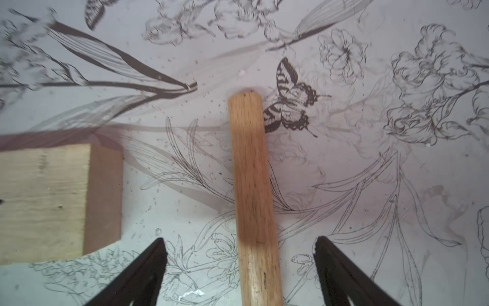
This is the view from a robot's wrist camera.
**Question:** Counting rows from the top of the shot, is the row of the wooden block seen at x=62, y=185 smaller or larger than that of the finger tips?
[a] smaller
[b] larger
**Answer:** [a]

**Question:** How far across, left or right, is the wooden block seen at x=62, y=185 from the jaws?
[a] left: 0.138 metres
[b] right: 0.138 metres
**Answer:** [a]

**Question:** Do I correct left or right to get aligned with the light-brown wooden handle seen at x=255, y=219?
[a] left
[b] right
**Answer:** [b]

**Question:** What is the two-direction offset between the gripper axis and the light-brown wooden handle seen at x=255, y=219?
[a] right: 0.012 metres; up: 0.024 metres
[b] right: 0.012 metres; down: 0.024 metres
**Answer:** [b]

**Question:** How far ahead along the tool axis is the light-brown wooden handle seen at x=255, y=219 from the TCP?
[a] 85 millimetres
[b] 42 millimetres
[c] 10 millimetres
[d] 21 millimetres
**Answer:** [b]

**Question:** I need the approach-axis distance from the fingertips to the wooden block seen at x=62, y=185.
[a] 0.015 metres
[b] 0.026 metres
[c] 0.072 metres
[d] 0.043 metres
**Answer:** [d]

